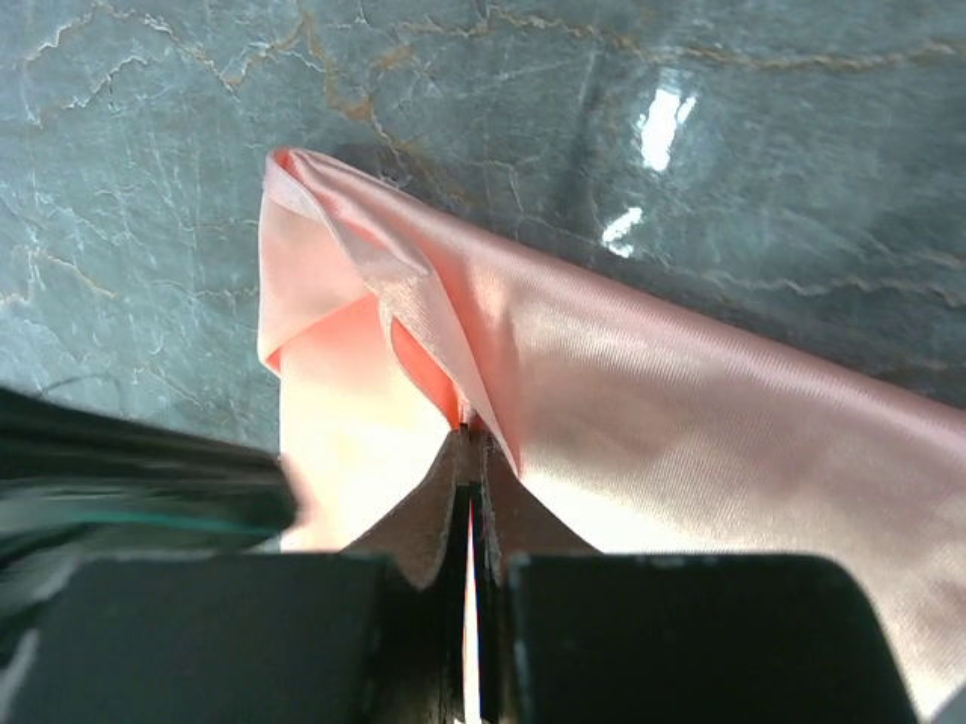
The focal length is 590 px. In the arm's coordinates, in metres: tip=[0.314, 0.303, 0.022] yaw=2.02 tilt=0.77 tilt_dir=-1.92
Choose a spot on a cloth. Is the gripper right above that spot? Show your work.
Cloth: at (666, 429)
Spot straight below the gripper: (490, 433)
Error right in the image ≈ 0.047 m
Error up in the image ≈ 0.016 m
Image right, in the arm's axes = (cos(yaw), sin(yaw)) = (cos(2.02), sin(2.02)) = (-0.434, 0.901)
Image up, in the arm's axes = (-sin(yaw), cos(yaw)) = (-0.901, -0.434)
Move = error right × image right + error up × image up = 0.047 × (-0.434, 0.901) + 0.016 × (-0.901, -0.434) = (-0.035, 0.035) m
Goal = tip + move = (0.314, 0.303) + (-0.035, 0.035) = (0.279, 0.338) m
Distance to move = √((-0.035)² + 0.035²) = 0.049 m
Lined up (within 0.02 m)? 0.049 ≥ 0.02, so no
